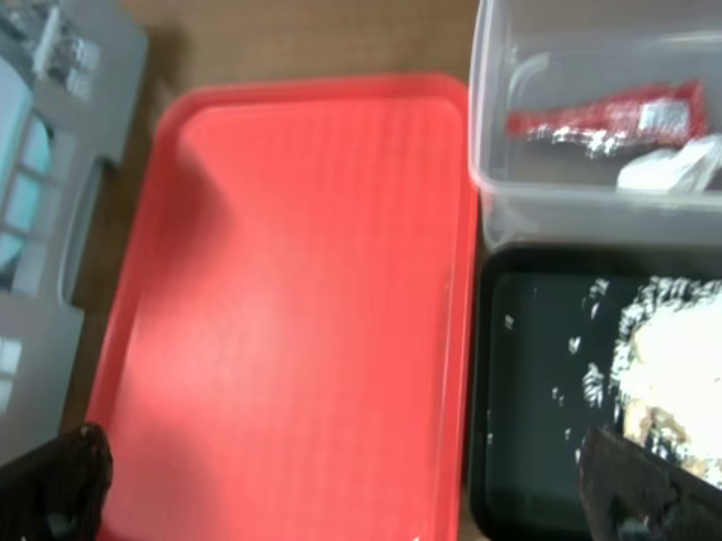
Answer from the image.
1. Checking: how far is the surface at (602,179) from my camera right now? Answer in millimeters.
361
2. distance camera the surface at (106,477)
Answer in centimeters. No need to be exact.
9
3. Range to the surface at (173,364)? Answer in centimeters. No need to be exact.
40
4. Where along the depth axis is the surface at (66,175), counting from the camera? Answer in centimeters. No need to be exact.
41
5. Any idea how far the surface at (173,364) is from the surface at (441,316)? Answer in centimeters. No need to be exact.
22
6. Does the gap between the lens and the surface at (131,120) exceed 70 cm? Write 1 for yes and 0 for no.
0
